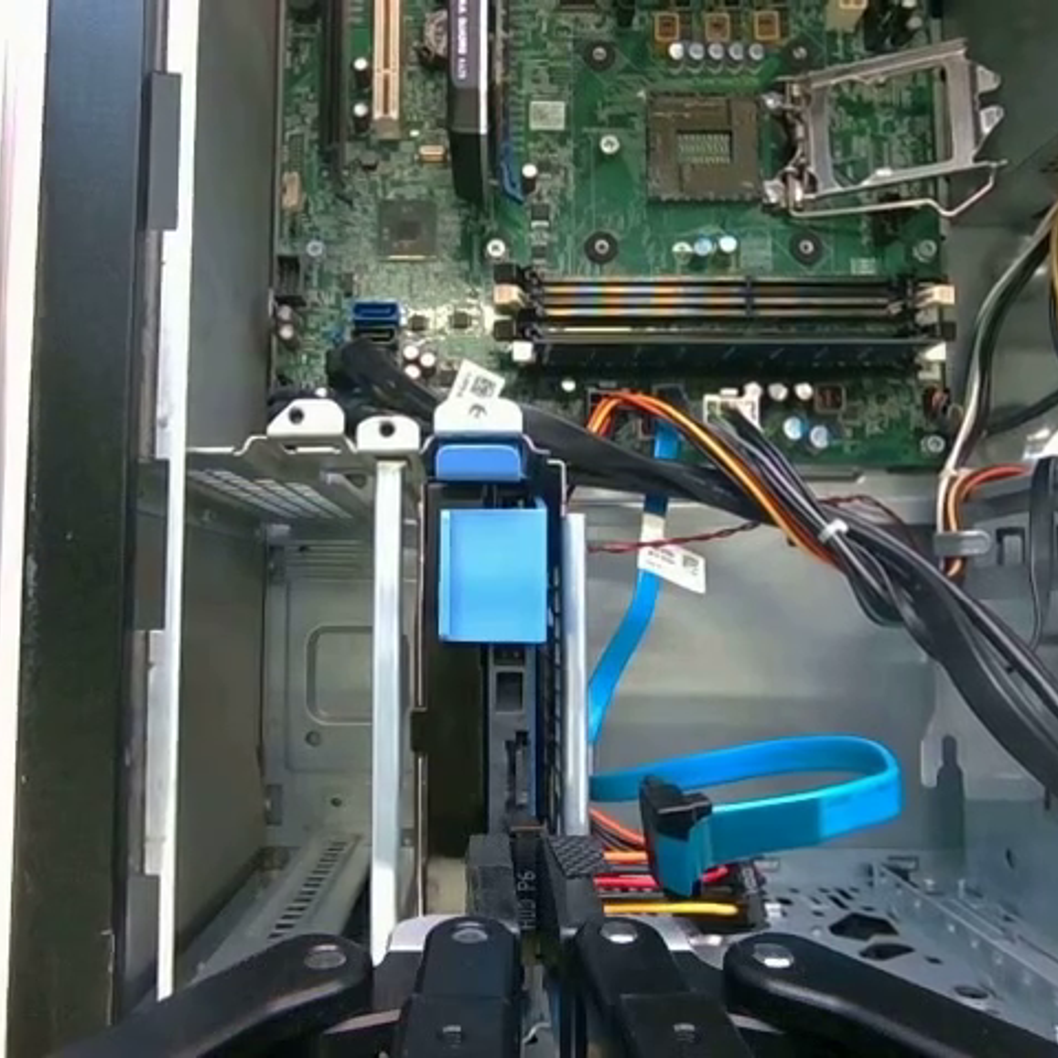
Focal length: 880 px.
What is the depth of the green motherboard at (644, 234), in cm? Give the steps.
Real span ≈ 24.1 cm
Opposite edges: (278, 234), (937, 234)
Span in pixels = 937 − 278 = 659 px
Distance from the camera = focal length × real span / span in pixels = 880 × 24.1 / 659 = 32.2 cm
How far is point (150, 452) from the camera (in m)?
0.162
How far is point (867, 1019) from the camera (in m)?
0.087
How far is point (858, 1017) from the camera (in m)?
0.088
